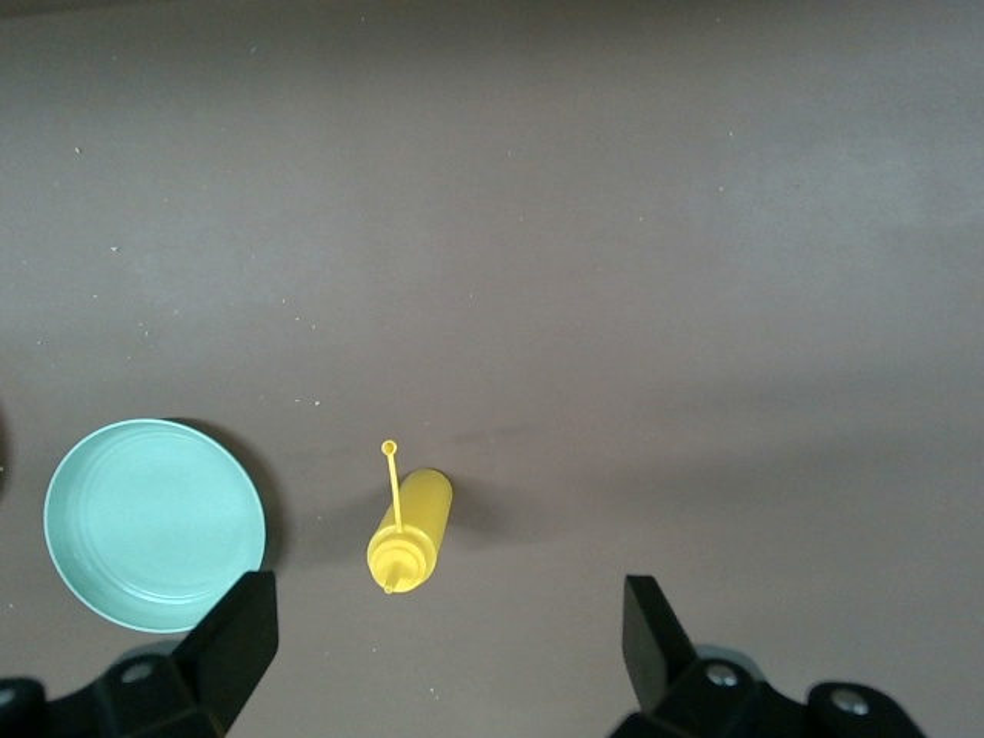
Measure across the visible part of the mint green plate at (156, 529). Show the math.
True size ≈ 19.1 cm
Edges: (73, 591), (227, 452)
Size in the image = √((227 - 73)² + (591 - 452)²) = 207 px
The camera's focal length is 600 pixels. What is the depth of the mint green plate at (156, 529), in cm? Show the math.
Distance = focal length · true size / size in the image = 600 · 19.1 / 207 = 55.4 cm
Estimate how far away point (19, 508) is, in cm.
55.2
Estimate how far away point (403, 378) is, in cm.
53.0
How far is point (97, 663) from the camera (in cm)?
57.0
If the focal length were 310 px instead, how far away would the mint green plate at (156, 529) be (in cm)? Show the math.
Distance = focal length · true size / size in the image = 310 · 19.1 / 207 = 28.6 cm
